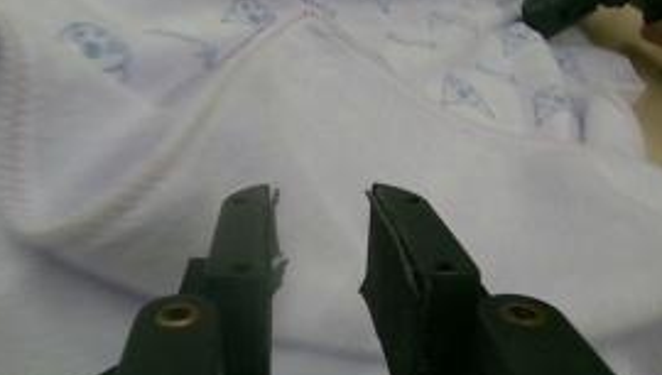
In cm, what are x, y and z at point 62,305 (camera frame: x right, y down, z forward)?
(-7.0, 3.1, 13.0)

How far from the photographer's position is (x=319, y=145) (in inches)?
7.60

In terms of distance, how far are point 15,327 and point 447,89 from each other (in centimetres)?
20.6

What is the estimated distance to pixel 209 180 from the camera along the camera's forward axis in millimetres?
160

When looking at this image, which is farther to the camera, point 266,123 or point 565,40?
point 565,40

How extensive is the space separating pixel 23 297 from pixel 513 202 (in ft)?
0.595

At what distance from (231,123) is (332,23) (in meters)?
0.086

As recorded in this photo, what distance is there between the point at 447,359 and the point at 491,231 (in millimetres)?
140

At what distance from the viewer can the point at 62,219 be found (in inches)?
5.25

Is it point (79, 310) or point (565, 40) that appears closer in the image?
point (79, 310)

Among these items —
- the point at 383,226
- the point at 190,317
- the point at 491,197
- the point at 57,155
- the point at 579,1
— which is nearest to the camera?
the point at 190,317

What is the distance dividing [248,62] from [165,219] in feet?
0.256

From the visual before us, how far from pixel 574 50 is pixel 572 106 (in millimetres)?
73

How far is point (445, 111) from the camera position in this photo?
0.789 feet

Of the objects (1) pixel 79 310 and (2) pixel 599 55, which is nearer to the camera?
(1) pixel 79 310

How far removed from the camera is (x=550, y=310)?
0.242ft

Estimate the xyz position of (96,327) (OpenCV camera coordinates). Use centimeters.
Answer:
(-6.0, 3.6, 12.9)

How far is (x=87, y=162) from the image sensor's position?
149 mm

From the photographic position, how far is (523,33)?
0.322m

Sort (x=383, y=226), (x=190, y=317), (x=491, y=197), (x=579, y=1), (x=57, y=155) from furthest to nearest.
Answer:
(x=579, y=1) → (x=491, y=197) → (x=57, y=155) → (x=383, y=226) → (x=190, y=317)

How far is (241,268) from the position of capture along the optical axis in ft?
0.255

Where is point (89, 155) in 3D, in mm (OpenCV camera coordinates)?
(-72, -10, 151)

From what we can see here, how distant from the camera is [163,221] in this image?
0.461 feet
